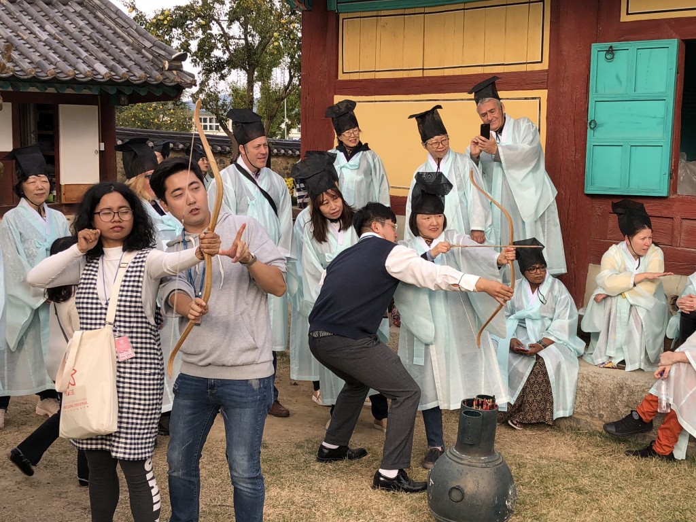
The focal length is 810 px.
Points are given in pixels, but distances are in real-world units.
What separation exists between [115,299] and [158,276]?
7.7 inches

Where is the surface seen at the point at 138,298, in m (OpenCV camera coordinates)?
(-0.86, 0.15, 3.33)

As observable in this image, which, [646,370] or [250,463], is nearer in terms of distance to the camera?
[250,463]

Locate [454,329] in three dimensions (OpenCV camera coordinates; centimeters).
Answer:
(63, 41, 484)

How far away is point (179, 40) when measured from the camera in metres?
21.0

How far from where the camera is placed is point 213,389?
11.1 feet

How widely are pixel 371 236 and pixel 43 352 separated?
9.80 ft

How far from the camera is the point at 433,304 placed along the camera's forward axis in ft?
15.8

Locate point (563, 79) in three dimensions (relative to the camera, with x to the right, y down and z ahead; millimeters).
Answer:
(1793, -1505, 6742)

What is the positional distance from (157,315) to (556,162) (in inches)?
173

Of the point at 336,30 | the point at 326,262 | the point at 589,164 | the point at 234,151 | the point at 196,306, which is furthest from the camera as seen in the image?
the point at 234,151

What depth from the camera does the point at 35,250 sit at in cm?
578

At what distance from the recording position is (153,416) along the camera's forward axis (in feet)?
11.1

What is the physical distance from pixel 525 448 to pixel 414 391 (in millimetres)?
1281

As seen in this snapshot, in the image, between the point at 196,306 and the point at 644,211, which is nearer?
the point at 196,306

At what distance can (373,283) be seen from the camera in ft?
14.3

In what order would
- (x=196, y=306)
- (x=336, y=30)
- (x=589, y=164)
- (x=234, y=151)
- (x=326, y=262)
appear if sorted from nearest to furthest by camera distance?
1. (x=196, y=306)
2. (x=326, y=262)
3. (x=589, y=164)
4. (x=336, y=30)
5. (x=234, y=151)

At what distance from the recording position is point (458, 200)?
6066mm

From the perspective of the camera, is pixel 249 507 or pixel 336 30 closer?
pixel 249 507

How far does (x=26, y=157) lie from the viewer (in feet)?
18.3

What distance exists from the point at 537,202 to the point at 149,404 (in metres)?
3.92

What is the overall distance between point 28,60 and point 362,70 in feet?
19.7

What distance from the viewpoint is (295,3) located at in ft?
26.8
